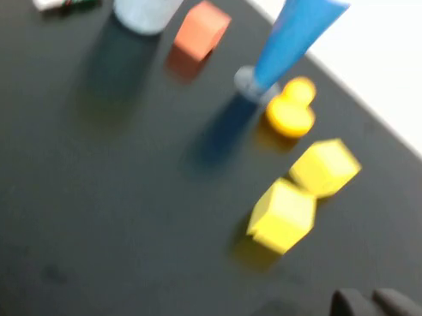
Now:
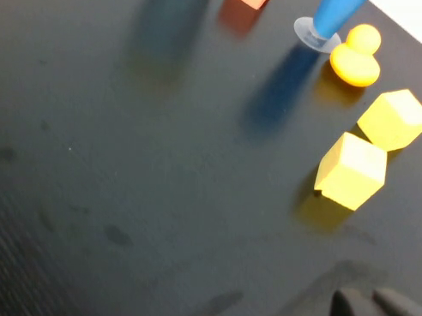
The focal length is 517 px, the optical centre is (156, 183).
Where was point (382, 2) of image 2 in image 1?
[320, 56]
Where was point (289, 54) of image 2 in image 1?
[229, 104]
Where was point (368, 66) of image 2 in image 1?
[301, 117]
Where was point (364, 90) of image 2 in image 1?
[297, 139]
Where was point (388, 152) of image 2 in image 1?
[317, 199]
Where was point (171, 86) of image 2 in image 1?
[116, 130]
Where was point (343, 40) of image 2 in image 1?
[280, 92]
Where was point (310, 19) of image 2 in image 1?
[250, 71]
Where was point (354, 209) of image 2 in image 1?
[283, 252]
